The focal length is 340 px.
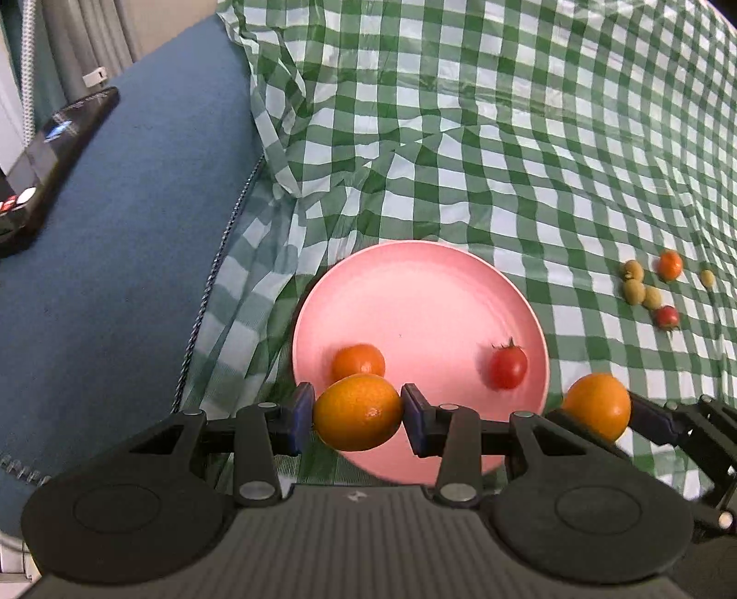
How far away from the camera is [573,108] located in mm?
413

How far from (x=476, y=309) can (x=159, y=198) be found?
259mm

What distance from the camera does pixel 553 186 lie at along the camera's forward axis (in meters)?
0.374

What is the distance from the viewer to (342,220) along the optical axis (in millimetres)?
319

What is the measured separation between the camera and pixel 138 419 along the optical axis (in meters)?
0.159

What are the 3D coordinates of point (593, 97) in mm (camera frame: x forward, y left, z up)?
(397, -400, 358)

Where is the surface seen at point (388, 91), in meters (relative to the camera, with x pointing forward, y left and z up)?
(0.411, -0.041, 0.303)

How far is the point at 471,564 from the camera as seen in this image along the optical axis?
0.040 metres

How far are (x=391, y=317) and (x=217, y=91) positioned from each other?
0.825 feet

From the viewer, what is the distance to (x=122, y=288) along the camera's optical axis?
0.517 feet

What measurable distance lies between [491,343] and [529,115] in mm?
402

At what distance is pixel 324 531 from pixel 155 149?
241 millimetres

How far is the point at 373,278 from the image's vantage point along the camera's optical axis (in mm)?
287

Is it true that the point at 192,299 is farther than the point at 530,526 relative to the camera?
Yes

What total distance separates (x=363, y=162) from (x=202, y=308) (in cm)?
23.5

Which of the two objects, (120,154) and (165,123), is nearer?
(120,154)

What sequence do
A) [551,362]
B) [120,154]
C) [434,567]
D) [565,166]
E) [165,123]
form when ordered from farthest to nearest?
[565,166], [551,362], [165,123], [120,154], [434,567]

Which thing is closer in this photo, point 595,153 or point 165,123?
point 165,123

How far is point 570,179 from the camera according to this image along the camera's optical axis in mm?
385

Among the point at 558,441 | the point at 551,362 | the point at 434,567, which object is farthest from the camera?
the point at 551,362

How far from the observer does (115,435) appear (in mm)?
138

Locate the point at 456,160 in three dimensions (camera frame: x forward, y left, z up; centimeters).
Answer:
(38.6, -12.1, 18.3)
